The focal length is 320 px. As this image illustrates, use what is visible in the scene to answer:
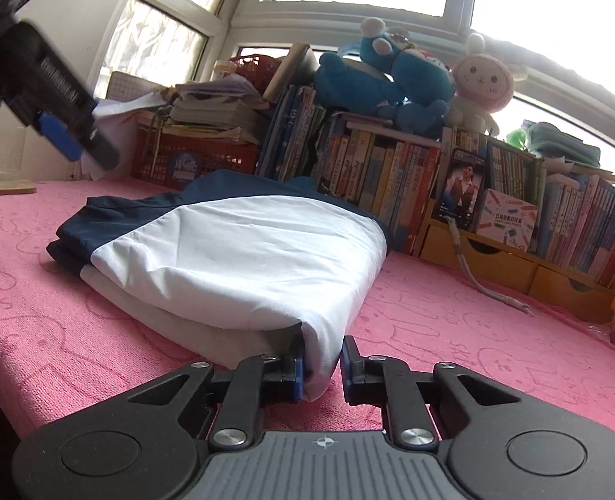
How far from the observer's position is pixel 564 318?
429mm

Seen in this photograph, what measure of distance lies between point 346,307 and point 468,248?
501 mm

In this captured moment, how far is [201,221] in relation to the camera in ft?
0.704

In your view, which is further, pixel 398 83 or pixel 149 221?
pixel 398 83

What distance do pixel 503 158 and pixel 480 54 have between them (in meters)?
0.273

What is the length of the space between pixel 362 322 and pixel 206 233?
0.139m

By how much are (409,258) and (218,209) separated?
0.445 m

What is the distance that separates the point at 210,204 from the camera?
0.803 ft

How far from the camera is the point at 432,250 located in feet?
1.903

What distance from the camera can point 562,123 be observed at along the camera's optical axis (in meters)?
0.611

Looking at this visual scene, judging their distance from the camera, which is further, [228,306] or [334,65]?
[334,65]

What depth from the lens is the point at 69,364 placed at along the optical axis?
0.376 ft

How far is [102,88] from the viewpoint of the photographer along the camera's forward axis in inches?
23.34

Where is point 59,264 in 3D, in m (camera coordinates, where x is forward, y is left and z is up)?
(0.199, 0.199, -0.008)

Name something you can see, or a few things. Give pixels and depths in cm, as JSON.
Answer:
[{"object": "pink textured bedspread", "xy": [467, 328], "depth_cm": 30.0}]

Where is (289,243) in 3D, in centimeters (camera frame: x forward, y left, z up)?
(19.9, 1.1, 0.4)

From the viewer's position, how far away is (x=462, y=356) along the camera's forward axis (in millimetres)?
230

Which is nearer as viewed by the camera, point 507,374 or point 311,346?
point 311,346
